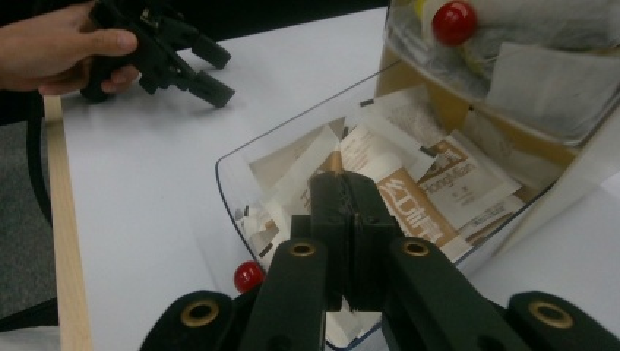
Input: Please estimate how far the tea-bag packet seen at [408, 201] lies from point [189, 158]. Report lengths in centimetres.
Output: Estimated: 18.5cm.
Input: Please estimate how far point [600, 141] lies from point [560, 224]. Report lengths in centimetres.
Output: Estimated: 12.8cm.
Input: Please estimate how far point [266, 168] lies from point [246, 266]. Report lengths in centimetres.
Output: Estimated: 6.1cm.
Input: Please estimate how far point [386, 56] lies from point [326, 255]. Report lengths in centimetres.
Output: Estimated: 17.0cm.
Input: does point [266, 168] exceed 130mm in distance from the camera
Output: Yep
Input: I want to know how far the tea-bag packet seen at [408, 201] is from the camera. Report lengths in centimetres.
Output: It's 15.7cm away.
